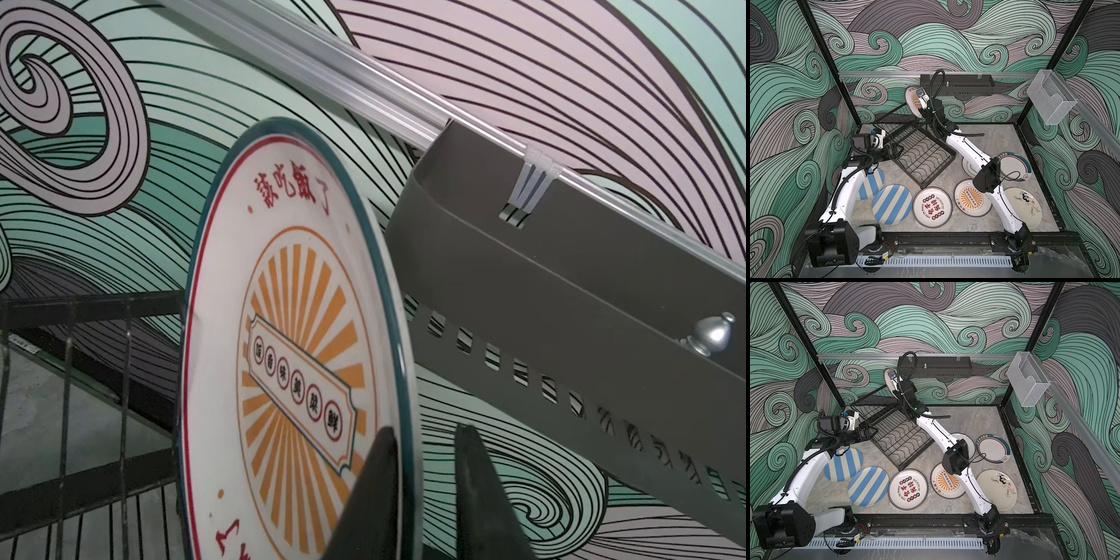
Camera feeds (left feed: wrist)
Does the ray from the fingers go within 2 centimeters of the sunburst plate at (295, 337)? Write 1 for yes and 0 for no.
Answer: 0
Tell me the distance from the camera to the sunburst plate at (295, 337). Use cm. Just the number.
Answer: 16.6
